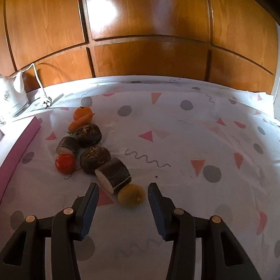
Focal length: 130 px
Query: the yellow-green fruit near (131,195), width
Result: 1.1 inches.
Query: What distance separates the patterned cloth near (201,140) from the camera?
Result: 7.7 inches.
